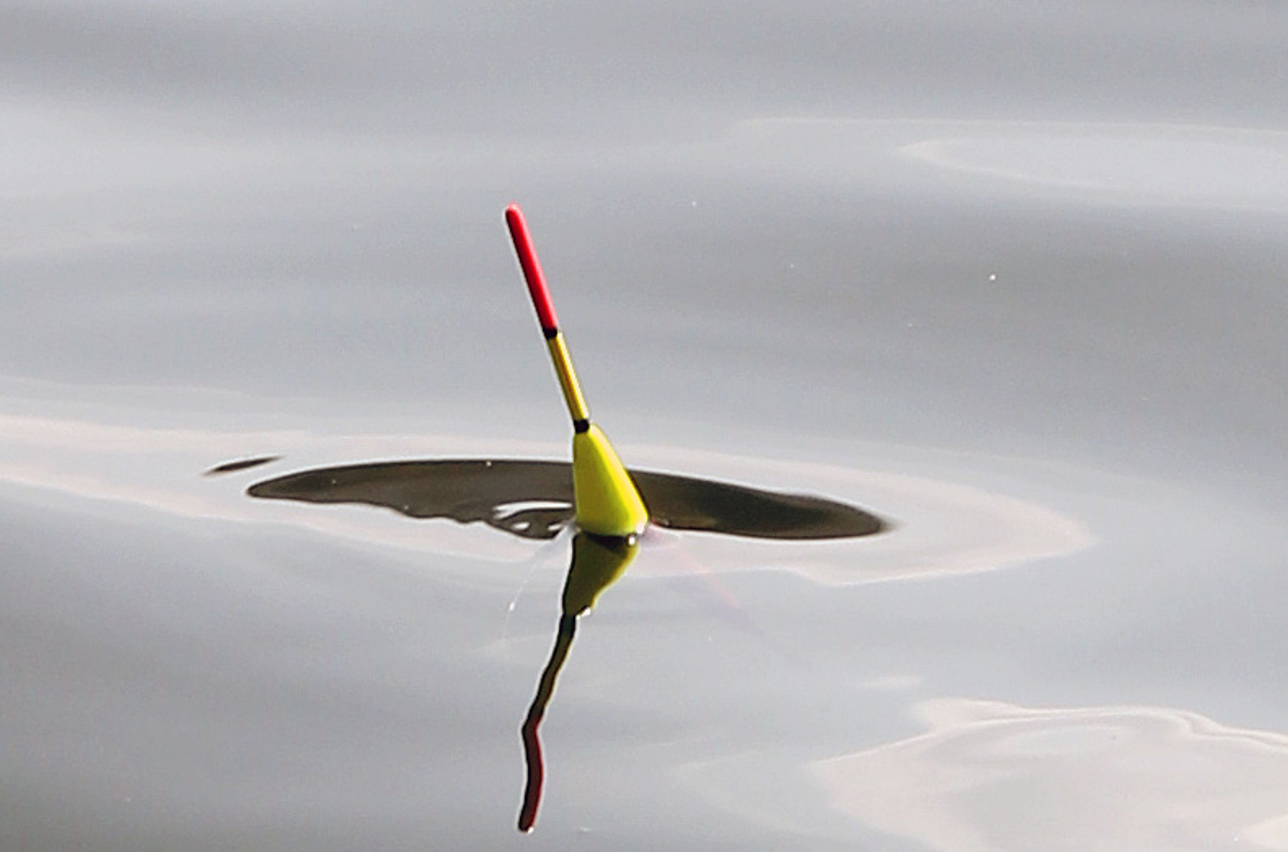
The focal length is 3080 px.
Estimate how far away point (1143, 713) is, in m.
0.78
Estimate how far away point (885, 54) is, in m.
1.12
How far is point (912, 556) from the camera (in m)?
0.85
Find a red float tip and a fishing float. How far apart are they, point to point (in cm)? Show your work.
Red float tip: at (532, 269), depth ≈ 82.7 cm
Fishing float: at (590, 443), depth ≈ 83.3 cm
Difference across the image ≈ 5.0 cm
Depth difference = 83.3 - 82.7 = 0.6 cm
Distance = √(difference across the image² + depth difference²) = √(5.0² + 0.6²) = 5.0 cm
